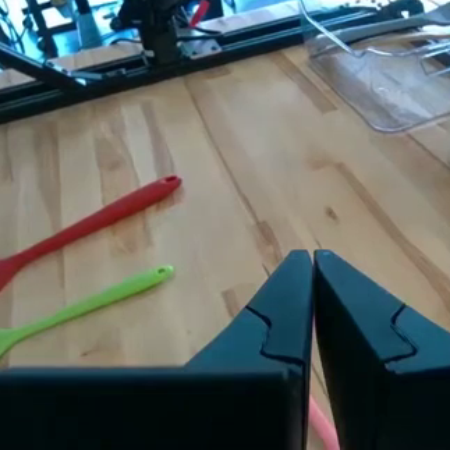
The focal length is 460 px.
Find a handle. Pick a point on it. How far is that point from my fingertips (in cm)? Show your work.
Where the fingertips would meet: at (320, 274), depth ≈ 10.9 cm
Handle: at (156, 191), depth ≈ 49.0 cm
Ahead = object depth - fingertip depth = 49.0 - 10.9 = 38.1 cm
Right of the fingertips ≈ -13.9 cm
Down from the fingertips ≈ -2.4 cm
Straight-line distance = √(ahead² + right² + down²) = √(38.1² + (-13.9)² + (-2.4)²) = 40.6 cm
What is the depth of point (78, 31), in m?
2.443
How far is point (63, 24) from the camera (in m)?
2.587
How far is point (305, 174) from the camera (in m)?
0.500
